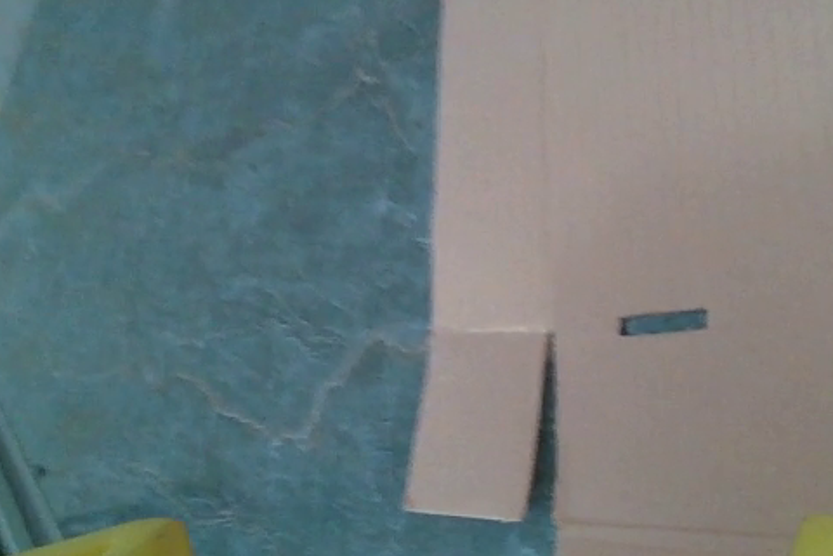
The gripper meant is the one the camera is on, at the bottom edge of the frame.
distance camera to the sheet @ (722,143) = 0.147 m
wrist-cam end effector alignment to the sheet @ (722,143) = Right by 0.051 m / up by 0.037 m
